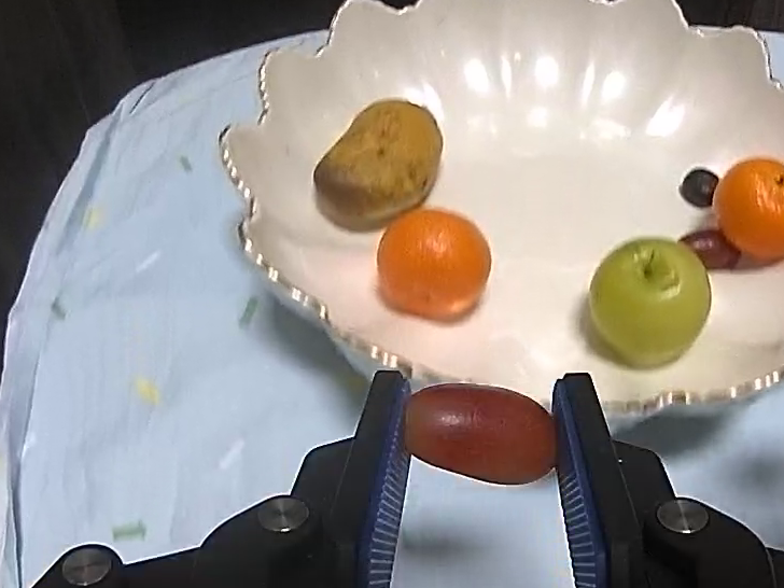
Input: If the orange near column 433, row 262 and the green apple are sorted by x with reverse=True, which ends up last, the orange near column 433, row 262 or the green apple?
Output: the orange
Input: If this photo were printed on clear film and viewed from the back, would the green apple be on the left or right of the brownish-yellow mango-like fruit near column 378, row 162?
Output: left
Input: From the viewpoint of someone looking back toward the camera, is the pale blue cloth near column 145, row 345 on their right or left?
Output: right
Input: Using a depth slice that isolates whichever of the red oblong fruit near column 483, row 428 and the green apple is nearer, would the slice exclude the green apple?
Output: yes
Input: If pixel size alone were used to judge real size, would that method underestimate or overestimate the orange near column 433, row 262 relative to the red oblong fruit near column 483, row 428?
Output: underestimate
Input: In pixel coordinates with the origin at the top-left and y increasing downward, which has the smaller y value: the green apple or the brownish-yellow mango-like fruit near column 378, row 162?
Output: the brownish-yellow mango-like fruit
